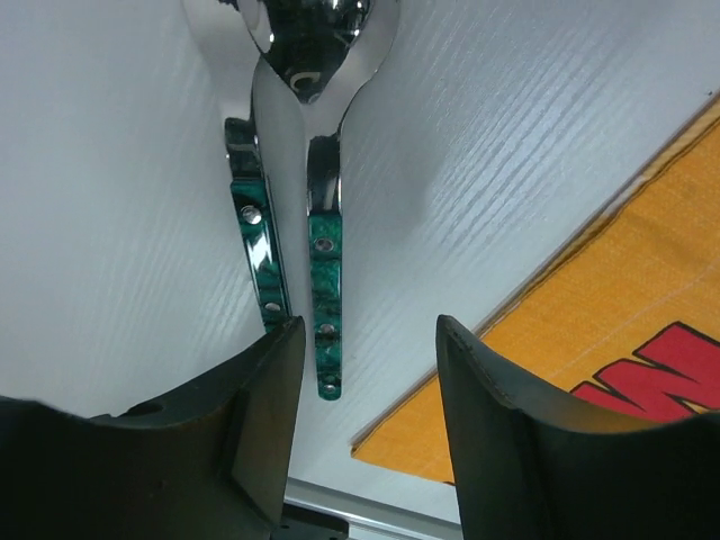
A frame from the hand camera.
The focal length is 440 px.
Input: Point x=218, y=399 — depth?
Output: approx. 0.079 metres
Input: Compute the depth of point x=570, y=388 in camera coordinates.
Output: approx. 0.219 metres
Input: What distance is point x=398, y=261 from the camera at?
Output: approx. 0.175 metres
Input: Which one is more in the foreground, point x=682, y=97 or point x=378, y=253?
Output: point x=682, y=97
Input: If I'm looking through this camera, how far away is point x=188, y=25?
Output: approx. 0.123 metres
